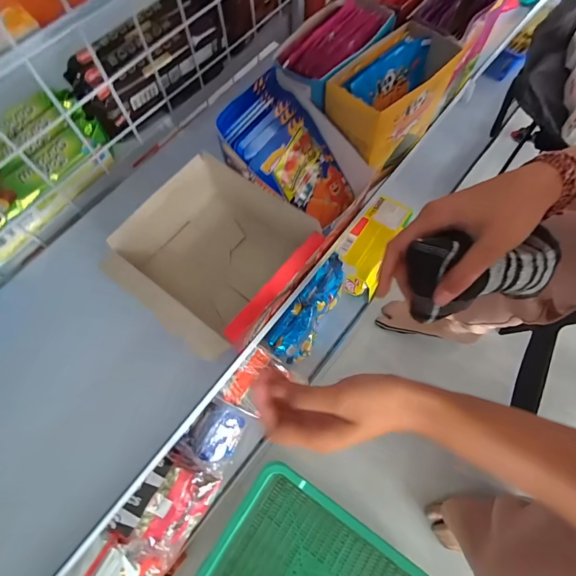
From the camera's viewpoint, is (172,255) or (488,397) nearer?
(172,255)

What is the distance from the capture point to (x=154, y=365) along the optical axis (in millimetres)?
598

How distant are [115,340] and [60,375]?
92 mm

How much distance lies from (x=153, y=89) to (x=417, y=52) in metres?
0.33

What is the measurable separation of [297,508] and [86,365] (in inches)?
20.61

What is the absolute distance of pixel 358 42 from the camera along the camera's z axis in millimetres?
357

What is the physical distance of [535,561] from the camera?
0.32 meters

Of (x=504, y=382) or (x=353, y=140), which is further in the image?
(x=504, y=382)

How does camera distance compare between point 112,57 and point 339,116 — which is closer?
point 339,116

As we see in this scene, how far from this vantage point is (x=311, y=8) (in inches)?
21.76

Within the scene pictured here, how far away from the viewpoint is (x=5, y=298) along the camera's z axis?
1.620 ft

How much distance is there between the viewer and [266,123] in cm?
34.0

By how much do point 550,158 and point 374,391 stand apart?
0.709 ft

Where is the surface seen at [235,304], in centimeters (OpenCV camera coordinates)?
(-5.9, 1.9, 37.2)

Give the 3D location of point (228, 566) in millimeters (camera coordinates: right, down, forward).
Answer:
(-122, 569, 677)

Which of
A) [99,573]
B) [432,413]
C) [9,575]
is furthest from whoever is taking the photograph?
[99,573]

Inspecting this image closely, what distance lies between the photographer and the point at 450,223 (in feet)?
0.83

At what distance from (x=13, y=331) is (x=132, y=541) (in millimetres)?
347

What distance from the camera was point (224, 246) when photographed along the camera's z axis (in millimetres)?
405

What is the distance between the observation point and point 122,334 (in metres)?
0.58

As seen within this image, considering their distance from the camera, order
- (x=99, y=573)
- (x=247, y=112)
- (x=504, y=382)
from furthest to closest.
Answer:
(x=504, y=382) → (x=99, y=573) → (x=247, y=112)

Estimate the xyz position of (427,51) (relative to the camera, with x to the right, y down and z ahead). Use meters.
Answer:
(0.152, -0.258, 0.362)

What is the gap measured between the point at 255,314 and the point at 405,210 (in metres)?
0.53
